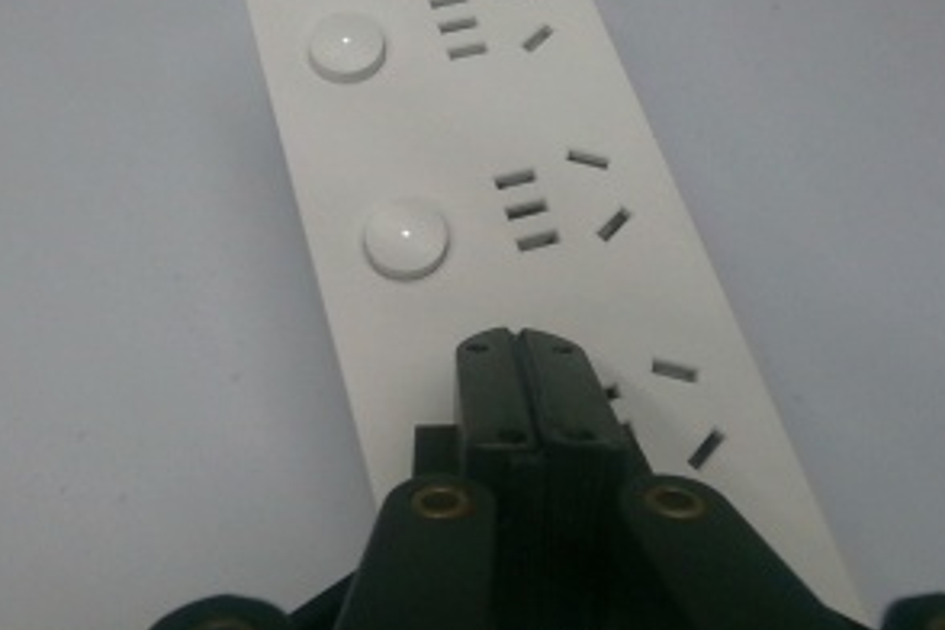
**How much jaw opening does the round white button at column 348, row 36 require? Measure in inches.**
0.5 in.

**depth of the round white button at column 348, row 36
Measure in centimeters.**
13.2 cm.

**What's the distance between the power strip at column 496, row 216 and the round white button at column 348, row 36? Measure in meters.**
0.046 m.

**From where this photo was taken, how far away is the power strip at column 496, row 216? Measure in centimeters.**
12.3 cm.

